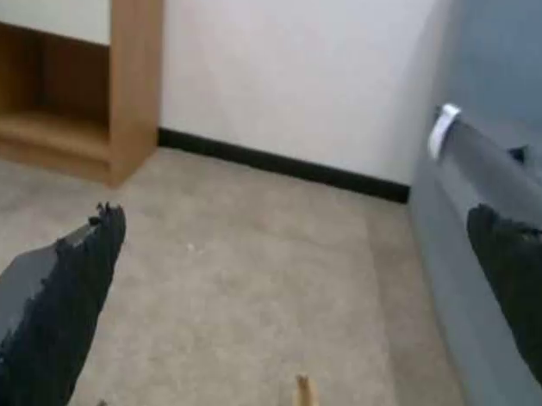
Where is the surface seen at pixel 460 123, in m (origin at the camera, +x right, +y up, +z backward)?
(0.385, 0.121, -0.859)

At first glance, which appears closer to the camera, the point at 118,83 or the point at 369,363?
the point at 369,363

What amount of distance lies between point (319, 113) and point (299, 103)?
66mm

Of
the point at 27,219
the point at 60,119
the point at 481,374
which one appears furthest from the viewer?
the point at 60,119

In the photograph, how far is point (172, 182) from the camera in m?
1.197

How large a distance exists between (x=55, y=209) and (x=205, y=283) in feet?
1.333

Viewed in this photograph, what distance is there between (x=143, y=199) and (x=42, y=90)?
0.539 m

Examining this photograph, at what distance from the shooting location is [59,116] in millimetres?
1248

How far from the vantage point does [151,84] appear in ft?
4.138

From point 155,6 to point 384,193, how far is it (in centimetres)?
81.9

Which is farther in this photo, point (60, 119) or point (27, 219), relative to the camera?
point (60, 119)

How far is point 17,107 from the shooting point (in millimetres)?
1232

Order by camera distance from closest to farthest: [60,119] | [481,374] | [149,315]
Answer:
[481,374], [149,315], [60,119]

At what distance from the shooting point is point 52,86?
4.372 feet

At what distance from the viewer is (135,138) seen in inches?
47.28

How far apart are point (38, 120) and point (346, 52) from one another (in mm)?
906

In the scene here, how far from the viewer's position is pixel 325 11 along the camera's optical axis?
1238mm

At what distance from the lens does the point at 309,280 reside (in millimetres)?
921

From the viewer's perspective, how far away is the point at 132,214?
3.315 feet

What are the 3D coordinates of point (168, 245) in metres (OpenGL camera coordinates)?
(-0.230, -0.073, -0.935)

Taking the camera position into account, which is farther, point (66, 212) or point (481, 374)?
point (66, 212)

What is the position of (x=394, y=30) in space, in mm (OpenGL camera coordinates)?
(356, 374, -1230)

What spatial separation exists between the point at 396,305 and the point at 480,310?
0.250 m
